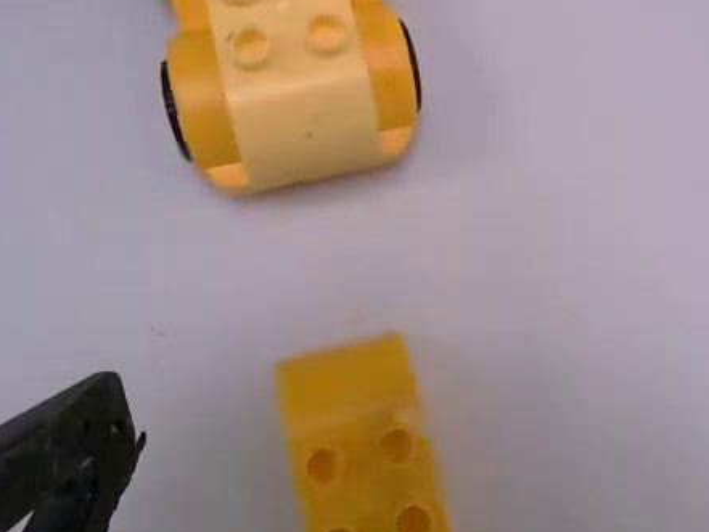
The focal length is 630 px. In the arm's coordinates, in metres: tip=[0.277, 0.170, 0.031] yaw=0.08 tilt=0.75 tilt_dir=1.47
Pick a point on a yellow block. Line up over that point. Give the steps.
Yellow block: at (362, 447)
Where the gripper would land: (406, 390)
Error right in the picture ≈ -0.010 m
Error up in the picture ≈ -0.012 m
Picture right, in the arm's axes = (cos(yaw), sin(yaw)) = (cos(0.08), sin(0.08)) = (0.997, 0.080)
Picture up, in the arm's axes = (-sin(yaw), cos(yaw)) = (-0.080, 0.997)
Move = error right × picture right + error up × picture up = -0.010 × (0.997, 0.080) + (-0.012) × (-0.080, 0.997) = (-0.009, -0.013) m
Target = tip + move = (0.277, 0.170) + (-0.009, -0.013) = (0.268, 0.157) m
Length of the move = √((-0.009)² + (-0.013)²) = 0.016 m
Lined up to begin with (within 0.02 m)? 0.016 < 0.02, so yes
